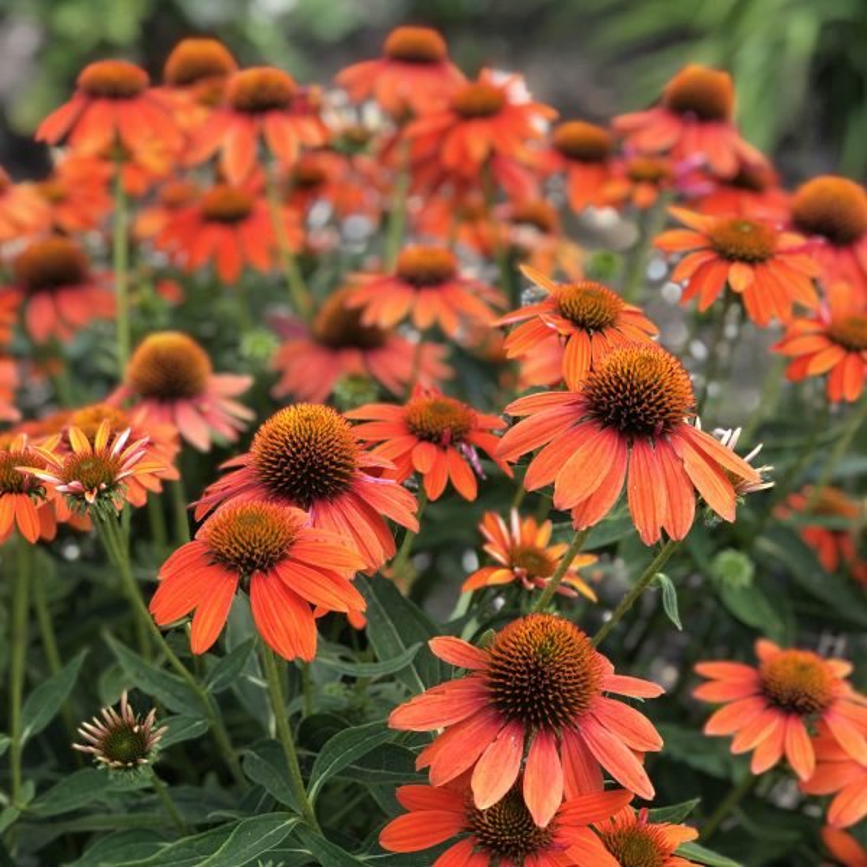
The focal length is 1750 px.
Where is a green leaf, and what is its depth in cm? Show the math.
Location: (49, 698)
Opposite edges: (22, 740), (85, 650)
Size in the image = √((85 − 22)² + (740 − 650)²) = 110 px
True size ≈ 3.8 cm
Depth = focal length × true size / size in the image = 1750 × 3.8 / 110 = 60.5 cm
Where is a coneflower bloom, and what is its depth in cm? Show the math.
Location: (533, 715)
Opposite edges: (395, 710), (655, 730)
Size in the image = √((655 − 395)² + (730 − 710)²) = 261 px
True size ≈ 7.4 cm
Depth = focal length × true size / size in the image = 1750 × 7.4 / 261 = 49.6 cm
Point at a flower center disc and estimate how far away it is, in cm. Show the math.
Location: (544, 671)
Opposite edges: (503, 629), (581, 711)
Size in the image = √((581 − 503)² + (711 − 629)²) = 113 px
True size ≈ 3.2 cm
Depth = focal length × true size / size in the image = 1750 × 3.2 / 113 = 49.6 cm
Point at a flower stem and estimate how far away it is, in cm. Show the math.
Location: (286, 734)
Opposite edges: (262, 643), (314, 830)
Size in the image = √((314 − 262)² + (830 − 643)²) = 194 px
True size ≈ 5.6 cm
Depth = focal length × true size / size in the image = 1750 × 5.6 / 194 = 50.5 cm
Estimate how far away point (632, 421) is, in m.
0.518
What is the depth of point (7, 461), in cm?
55.5
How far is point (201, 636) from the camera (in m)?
0.486
